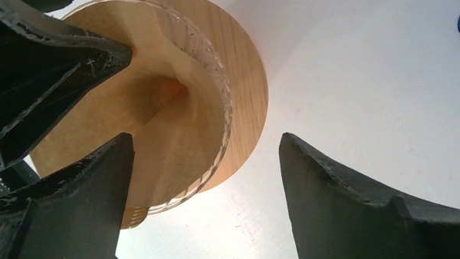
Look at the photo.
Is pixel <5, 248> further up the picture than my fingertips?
No.
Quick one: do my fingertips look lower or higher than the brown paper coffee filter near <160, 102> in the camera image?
Lower.
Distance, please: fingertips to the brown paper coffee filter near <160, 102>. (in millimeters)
62 mm.
